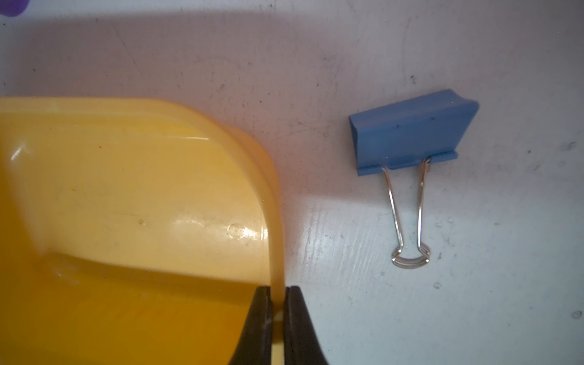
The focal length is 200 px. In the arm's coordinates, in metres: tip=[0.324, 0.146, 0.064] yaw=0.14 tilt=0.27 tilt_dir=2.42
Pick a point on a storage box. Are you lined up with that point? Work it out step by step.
Storage box: pixel (126, 190)
Where the gripper would land: (299, 238)
Gap right in the picture ≈ -0.135 m
Gap up in the picture ≈ 0.027 m
Picture right, in the arm's axes = (cos(yaw), sin(yaw)) = (cos(0.14), sin(0.14)) = (0.990, 0.140)
Picture up, in the arm's axes = (-sin(yaw), cos(yaw)) = (-0.140, 0.990)
Move = gap right × picture right + gap up × picture up = -0.135 × (0.990, 0.140) + 0.027 × (-0.140, 0.990) = (-0.137, 0.008) m
New position = tip + move = (0.324, 0.146) + (-0.137, 0.008) = (0.187, 0.154) m
Length of the move = √((-0.137)² + 0.008²) = 0.137 m
Lined up (within 0.02 m)? 0.137 ≥ 0.02, so no
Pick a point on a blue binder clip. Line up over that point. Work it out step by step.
Blue binder clip: pixel (410, 133)
Where the gripper would land: (299, 238)
Gap right in the picture ≈ 0.054 m
Gap up in the picture ≈ 0.070 m
Picture right, in the arm's axes = (cos(yaw), sin(yaw)) = (cos(0.14), sin(0.14)) = (0.990, 0.140)
Picture up, in the arm's axes = (-sin(yaw), cos(yaw)) = (-0.140, 0.990)
Move = gap right × picture right + gap up × picture up = 0.054 × (0.990, 0.140) + 0.070 × (-0.140, 0.990) = (0.044, 0.077) m
New position = tip + move = (0.324, 0.146) + (0.044, 0.077) = (0.368, 0.223) m
Length of the move = √(0.044² + 0.077²) = 0.089 m
Lined up before the move (within 0.02 m)? 0.089 ≥ 0.02, so no
